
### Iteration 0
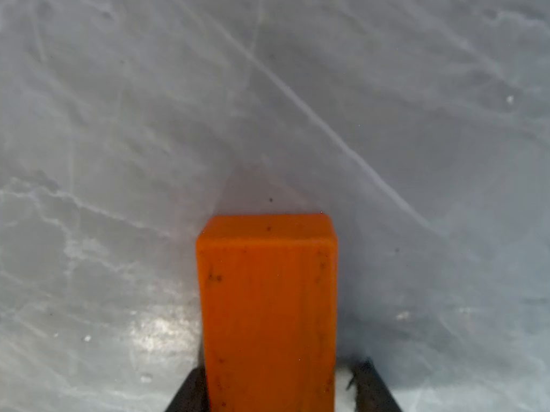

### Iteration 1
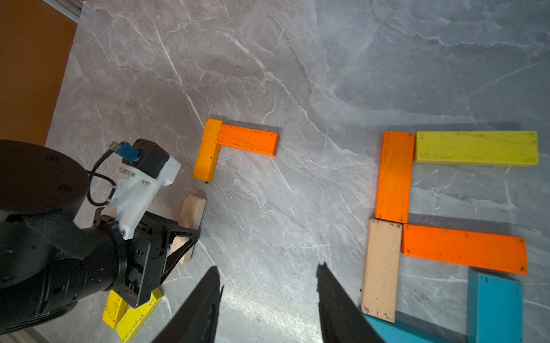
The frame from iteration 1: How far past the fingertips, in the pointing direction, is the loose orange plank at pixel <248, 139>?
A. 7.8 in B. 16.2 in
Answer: A.
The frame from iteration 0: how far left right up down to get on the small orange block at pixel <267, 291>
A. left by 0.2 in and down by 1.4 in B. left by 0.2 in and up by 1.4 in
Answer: B.
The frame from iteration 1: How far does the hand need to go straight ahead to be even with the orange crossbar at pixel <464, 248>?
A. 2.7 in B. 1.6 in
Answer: A.
